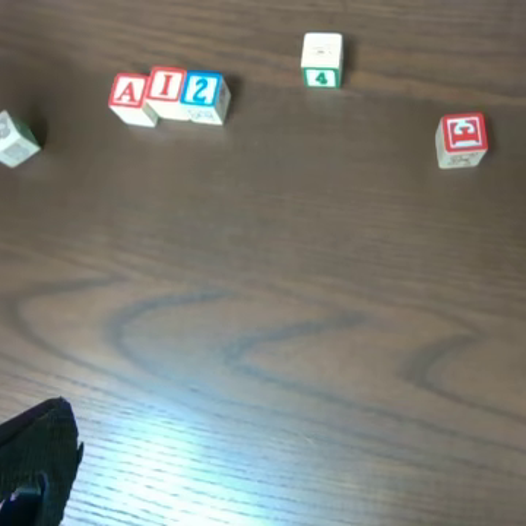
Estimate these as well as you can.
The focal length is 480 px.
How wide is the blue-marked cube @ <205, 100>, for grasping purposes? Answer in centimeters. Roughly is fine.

4 cm.

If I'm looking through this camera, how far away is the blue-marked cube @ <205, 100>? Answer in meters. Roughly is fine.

0.37 m.

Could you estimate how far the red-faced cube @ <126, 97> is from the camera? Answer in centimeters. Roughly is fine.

38 cm.

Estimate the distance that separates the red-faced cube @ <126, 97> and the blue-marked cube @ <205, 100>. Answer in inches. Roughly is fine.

3 in.

